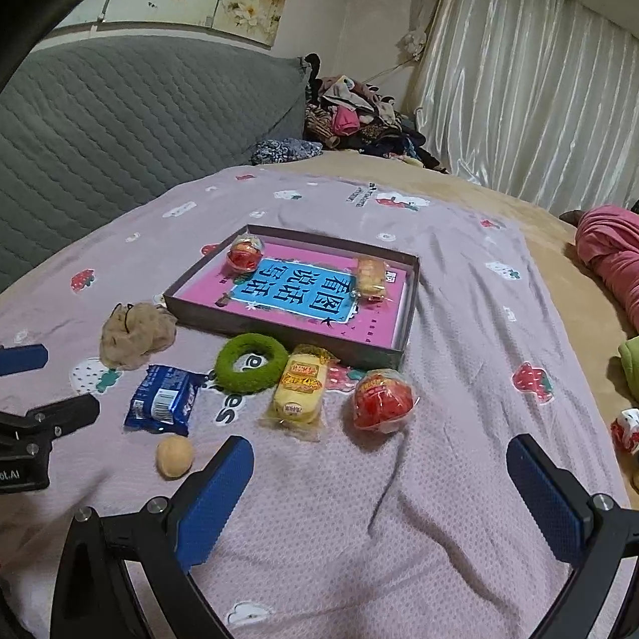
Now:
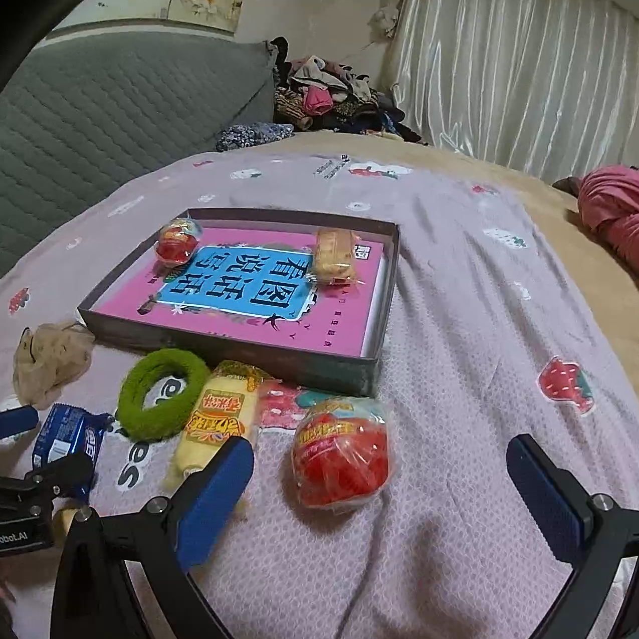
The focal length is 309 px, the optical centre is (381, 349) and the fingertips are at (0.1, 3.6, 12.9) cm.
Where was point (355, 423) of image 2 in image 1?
[394, 380]
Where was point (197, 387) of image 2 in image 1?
[283, 359]
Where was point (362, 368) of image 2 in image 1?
[392, 356]
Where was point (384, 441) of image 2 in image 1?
[410, 392]
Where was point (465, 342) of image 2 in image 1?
[461, 347]
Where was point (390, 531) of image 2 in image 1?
[408, 453]
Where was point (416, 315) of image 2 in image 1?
[428, 326]
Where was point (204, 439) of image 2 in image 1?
[296, 388]
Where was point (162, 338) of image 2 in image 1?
[241, 325]
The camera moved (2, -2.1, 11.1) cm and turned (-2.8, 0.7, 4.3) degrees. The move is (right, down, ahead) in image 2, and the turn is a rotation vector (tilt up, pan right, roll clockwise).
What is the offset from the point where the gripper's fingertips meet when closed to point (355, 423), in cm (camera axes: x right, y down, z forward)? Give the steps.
Same point in image 1: (394, 380)
Lens distortion: small
Corrected for the turn = (394, 380) rotated by (2.8, -0.7, -4.3) degrees = (392, 364)
Shift in y = 364 - 423 = -59 px
Pixels from centre = 364 - 349 = 15 px
Depth = (focal length * move down - pixels from centre * move ahead) / shift = (309 * (-2.1) - 15 * 11.1) / (-59) = (-648.9 - 166.5) / (-59) = -815.4 / (-59) = 13.8 cm
Right of the camera = (x - centre x) * depth / focal length = (355 - 381) * 13.8 / 309 = -1.2 cm
Down from the camera = (y - centre y) * depth / focal length = (423 - 349) * 13.8 / 309 = 3.3 cm
Offset = (right, down, depth) - fingertips = (-1.2, 3.3, 13.8) - (0.1, 3.6, 12.9) = (-1.3, -0.3, 0.9) cm
Between the fingers? maybe
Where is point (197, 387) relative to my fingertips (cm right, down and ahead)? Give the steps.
Same point in image 1: (283, 359)
Lens distortion: too large to triangulate
Depth ~ 17.3 cm
Right of the camera ~ -11.9 cm
Down from the camera ~ 2.5 cm
Offset = (right, down, depth) - fingertips = (-11.9, 2.5, 17.3) - (0.1, 3.6, 12.9) = (-12.0, -1.1, 4.4) cm
Between the fingers? no
